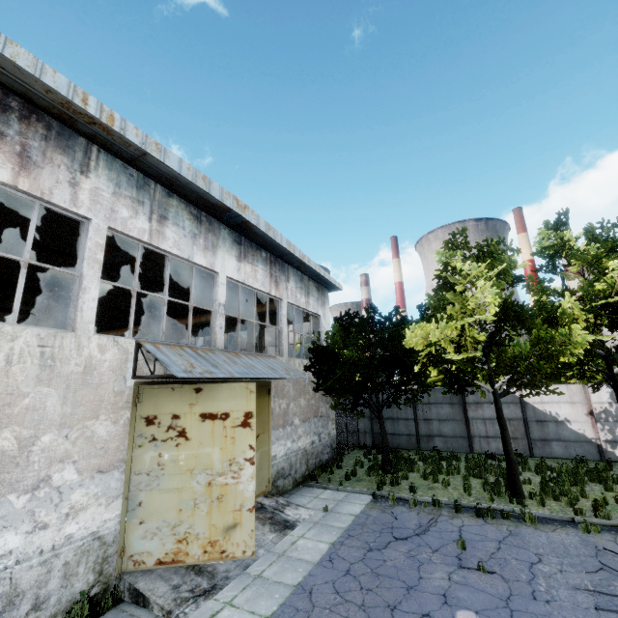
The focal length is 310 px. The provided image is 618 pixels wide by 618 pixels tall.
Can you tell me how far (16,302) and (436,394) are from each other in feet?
64.7

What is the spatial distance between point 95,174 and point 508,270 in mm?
13645

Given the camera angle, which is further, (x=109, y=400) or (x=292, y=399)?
(x=292, y=399)

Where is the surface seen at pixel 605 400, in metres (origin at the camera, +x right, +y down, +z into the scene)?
(15.08, 4.64, 15.70)

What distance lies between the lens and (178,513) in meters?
6.98

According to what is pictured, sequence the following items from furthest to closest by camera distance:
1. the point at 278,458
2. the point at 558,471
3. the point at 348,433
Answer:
the point at 348,433
the point at 558,471
the point at 278,458

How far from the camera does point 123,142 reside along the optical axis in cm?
750

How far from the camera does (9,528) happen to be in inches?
204

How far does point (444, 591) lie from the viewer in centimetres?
628

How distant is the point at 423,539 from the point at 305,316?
12808 millimetres

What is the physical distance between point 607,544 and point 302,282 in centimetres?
1368

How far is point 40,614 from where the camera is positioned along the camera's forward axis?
538 centimetres

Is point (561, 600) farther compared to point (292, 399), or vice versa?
point (292, 399)

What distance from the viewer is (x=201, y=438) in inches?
291

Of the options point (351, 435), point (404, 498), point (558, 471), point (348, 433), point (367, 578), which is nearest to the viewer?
point (367, 578)

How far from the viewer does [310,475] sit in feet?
45.4

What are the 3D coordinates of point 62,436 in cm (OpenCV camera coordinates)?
(-480, 249, 602)

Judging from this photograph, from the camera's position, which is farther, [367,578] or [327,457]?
[327,457]

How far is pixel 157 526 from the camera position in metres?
6.86

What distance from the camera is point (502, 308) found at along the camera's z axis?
11297 mm

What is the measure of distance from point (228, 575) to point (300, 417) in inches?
291

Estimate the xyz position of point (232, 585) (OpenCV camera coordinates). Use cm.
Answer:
(-166, 599, 670)

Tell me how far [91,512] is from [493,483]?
12470 mm
